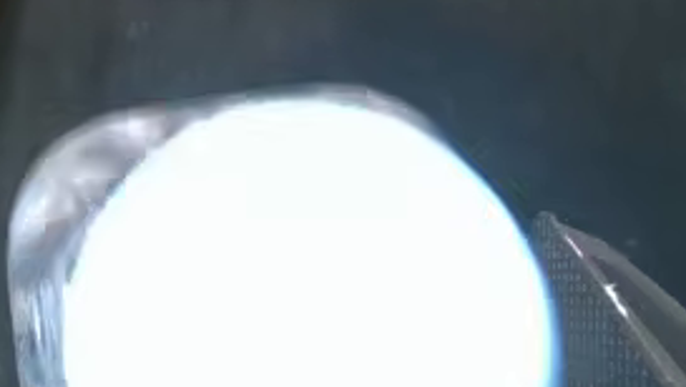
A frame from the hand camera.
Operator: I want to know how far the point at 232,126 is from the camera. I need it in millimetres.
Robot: About 96 mm
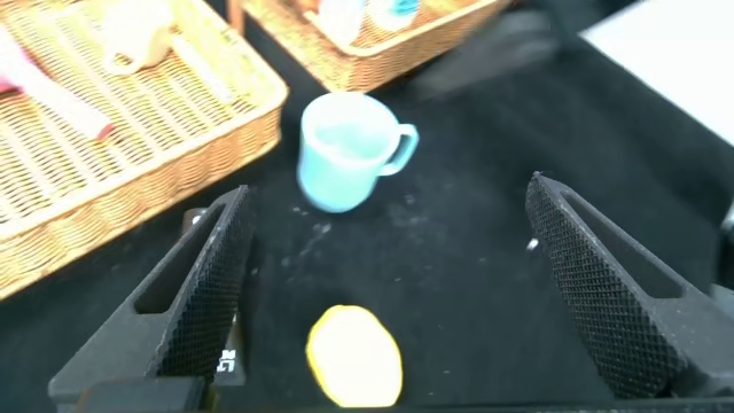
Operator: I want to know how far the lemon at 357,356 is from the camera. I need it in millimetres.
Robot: About 257 mm
